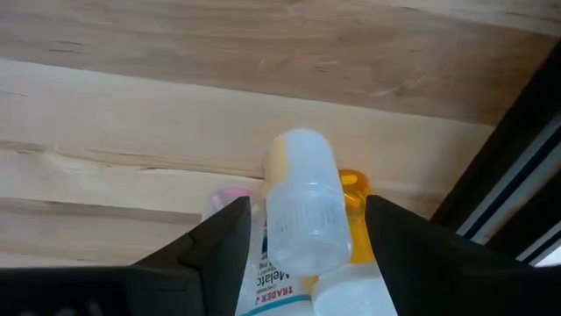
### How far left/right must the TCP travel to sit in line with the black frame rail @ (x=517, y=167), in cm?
right by 10.0

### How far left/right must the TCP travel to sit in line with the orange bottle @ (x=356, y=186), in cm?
right by 2.7

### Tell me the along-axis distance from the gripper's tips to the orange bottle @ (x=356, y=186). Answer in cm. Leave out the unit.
4.2

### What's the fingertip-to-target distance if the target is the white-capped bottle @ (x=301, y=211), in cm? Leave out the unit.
0.6

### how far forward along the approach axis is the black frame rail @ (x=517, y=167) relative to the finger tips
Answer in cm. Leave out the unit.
2.9

